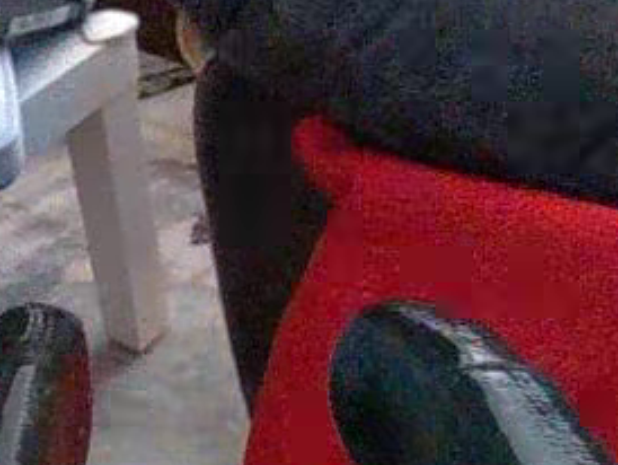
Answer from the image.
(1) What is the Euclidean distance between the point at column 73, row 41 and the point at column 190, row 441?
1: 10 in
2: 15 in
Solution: 2
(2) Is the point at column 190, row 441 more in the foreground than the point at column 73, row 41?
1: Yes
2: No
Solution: 2
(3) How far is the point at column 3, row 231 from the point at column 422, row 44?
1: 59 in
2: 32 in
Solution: 2
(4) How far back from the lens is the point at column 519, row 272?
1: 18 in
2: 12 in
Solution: 2
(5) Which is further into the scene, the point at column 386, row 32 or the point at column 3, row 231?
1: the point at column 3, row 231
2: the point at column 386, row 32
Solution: 1
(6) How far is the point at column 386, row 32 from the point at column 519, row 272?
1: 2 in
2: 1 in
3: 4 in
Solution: 3
